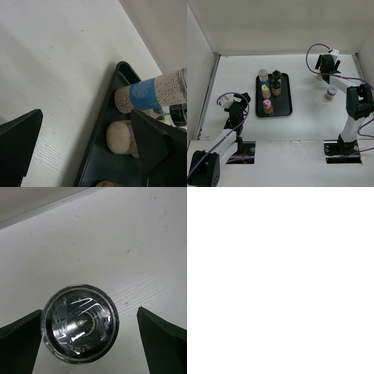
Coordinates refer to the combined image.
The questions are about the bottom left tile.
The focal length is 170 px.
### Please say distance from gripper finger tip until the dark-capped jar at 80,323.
21 mm.

